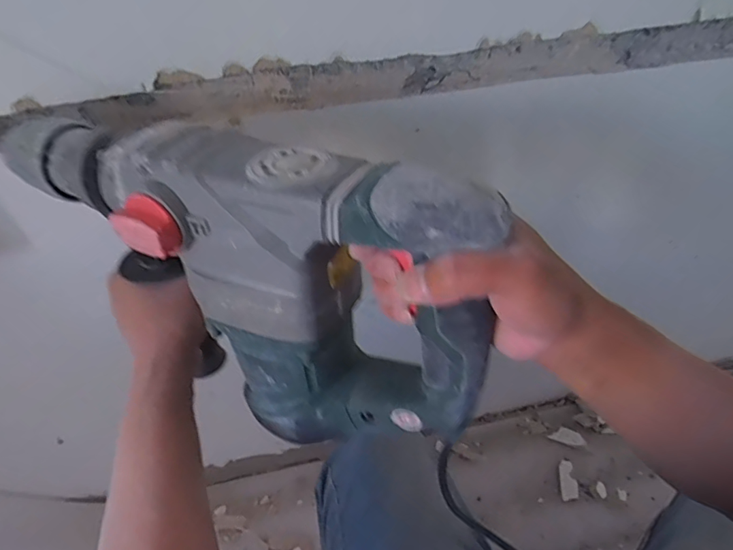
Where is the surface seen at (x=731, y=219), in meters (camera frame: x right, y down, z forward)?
(0.761, -0.116, 0.950)

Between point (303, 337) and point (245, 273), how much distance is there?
0.053m

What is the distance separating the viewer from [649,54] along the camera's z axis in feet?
1.547

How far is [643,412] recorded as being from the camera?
11.46 inches

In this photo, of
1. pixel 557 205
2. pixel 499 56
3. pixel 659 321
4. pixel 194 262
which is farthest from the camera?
pixel 659 321

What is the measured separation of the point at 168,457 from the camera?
327 mm

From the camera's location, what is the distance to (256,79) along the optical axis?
0.426m

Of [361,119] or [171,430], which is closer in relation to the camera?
[171,430]

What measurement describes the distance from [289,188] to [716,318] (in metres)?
1.407

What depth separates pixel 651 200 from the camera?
957mm

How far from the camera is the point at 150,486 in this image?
12.39 inches

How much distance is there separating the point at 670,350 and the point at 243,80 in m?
0.388

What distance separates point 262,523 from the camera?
2.832 feet

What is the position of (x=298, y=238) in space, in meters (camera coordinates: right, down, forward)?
(-0.037, -0.020, 0.263)

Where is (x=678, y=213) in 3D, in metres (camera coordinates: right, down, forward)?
(0.666, -0.132, 0.982)

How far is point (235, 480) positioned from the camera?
3.004ft

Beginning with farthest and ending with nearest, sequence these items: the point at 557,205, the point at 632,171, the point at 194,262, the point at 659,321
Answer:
the point at 659,321 → the point at 557,205 → the point at 632,171 → the point at 194,262

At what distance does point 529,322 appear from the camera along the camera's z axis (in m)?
0.238

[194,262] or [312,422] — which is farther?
[312,422]

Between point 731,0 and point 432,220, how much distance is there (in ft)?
1.407

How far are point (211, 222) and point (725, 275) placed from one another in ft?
4.196

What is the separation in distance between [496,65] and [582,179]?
0.566 m

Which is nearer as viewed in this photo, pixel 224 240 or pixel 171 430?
pixel 224 240
